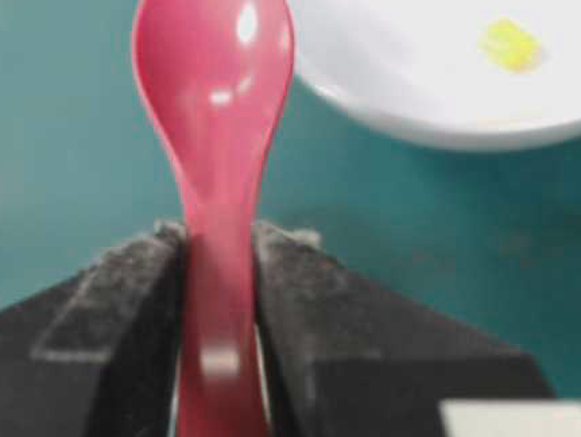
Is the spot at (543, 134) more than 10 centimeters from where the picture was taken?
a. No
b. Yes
b
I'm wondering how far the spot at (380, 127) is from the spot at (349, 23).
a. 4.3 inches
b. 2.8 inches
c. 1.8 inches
b
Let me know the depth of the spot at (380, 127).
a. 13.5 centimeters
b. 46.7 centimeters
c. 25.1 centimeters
c
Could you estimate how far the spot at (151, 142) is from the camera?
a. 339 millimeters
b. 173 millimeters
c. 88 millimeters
a
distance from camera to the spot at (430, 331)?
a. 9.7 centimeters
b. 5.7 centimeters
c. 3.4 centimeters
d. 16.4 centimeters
a
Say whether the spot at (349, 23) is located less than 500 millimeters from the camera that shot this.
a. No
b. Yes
b
